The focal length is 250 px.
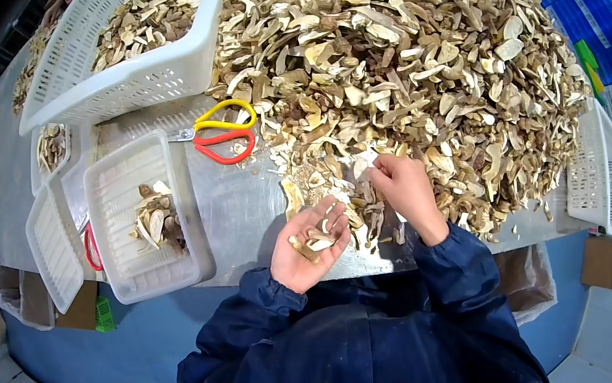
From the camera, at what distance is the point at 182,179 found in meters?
0.385

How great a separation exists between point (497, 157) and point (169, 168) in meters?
0.535

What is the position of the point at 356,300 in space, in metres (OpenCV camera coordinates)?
(0.085, 0.188, 0.396)

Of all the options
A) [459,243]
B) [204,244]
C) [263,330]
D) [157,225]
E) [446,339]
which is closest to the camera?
[446,339]

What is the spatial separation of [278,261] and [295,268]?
2.5 cm

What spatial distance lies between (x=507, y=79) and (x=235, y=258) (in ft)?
1.708

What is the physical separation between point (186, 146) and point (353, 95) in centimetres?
28.5

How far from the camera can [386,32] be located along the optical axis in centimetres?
27.6

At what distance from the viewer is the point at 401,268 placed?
0.404 metres

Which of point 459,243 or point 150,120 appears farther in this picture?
point 150,120

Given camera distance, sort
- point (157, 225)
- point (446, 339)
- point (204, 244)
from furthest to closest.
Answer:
point (204, 244) > point (157, 225) > point (446, 339)

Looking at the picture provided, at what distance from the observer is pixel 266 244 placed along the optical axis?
0.388m

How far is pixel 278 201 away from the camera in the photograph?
1.287 feet

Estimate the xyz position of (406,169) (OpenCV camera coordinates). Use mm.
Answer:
(127, -30, 299)

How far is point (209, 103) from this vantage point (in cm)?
39.6

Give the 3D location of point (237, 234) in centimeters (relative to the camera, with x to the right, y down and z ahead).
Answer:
(-11.1, 6.7, 38.7)

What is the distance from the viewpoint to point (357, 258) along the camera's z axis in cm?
39.4

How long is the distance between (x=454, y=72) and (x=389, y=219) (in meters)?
0.263

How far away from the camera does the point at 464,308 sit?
10.87 inches

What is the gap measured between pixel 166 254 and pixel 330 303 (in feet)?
0.998

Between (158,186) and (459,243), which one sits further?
(158,186)

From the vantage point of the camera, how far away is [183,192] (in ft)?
1.266
